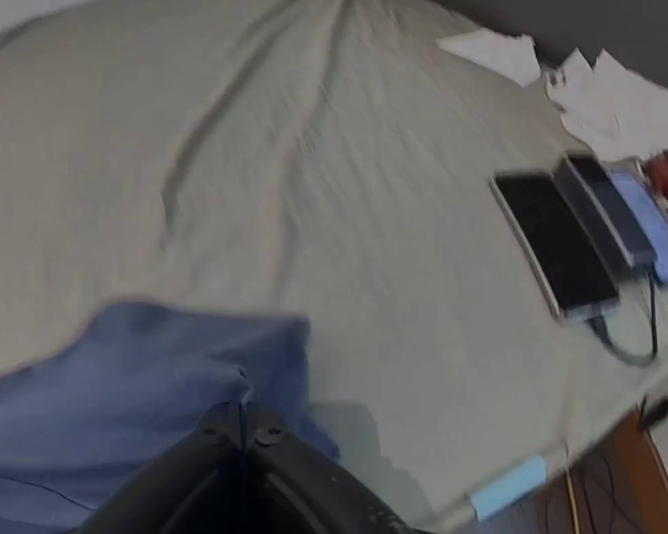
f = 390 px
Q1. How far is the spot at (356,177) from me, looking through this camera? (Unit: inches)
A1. Approx. 13.8 in

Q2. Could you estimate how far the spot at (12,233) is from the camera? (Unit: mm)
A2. Approx. 284 mm

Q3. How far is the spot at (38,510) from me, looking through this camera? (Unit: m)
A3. Approx. 0.163 m

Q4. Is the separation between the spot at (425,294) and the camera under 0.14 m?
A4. No

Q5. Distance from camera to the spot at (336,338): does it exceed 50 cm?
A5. No

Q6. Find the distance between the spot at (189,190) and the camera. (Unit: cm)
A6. Approx. 33.0 cm

